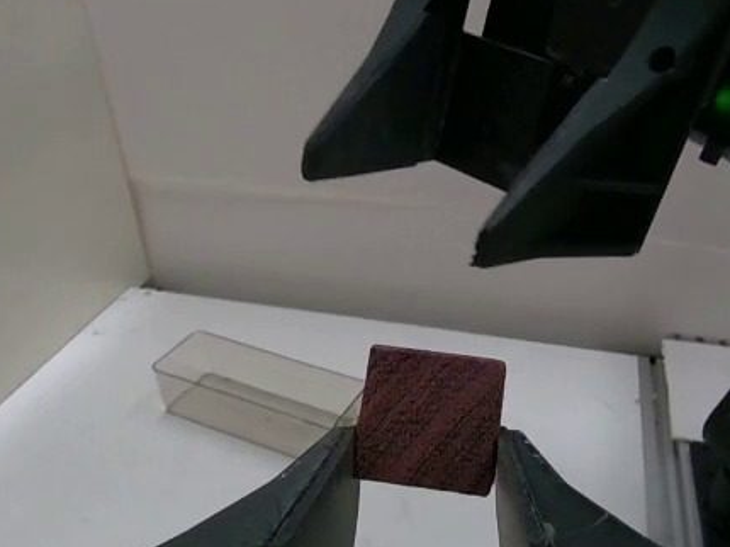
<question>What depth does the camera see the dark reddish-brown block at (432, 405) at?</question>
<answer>5.6 in</answer>
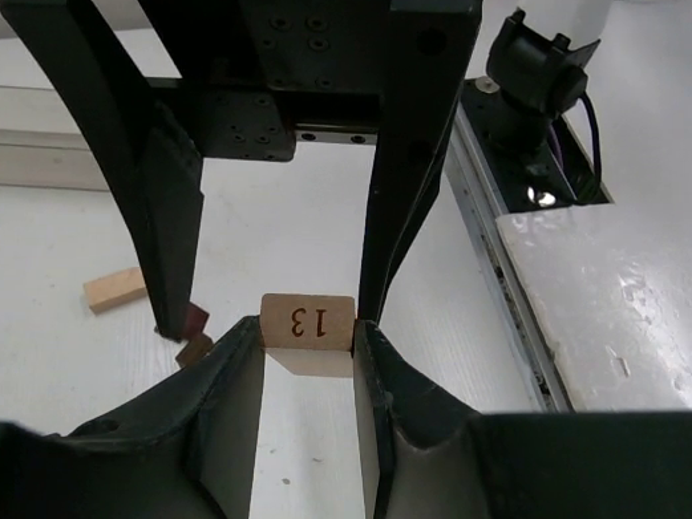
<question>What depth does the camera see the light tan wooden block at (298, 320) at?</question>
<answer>5.5 in</answer>
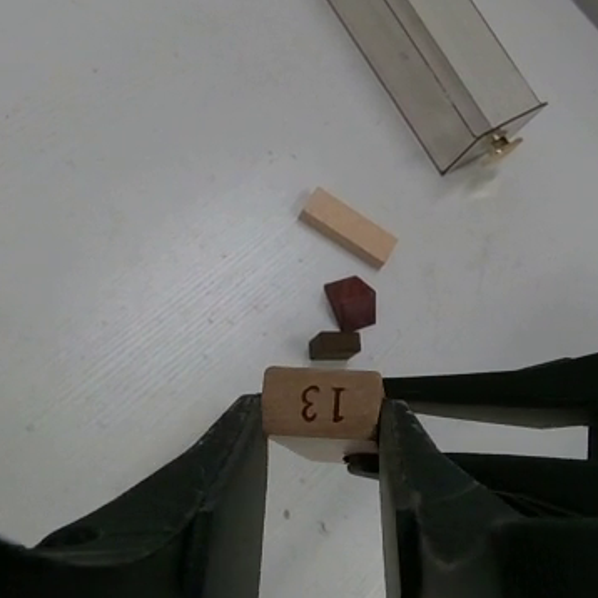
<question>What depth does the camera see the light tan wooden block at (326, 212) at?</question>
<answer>19.5 in</answer>
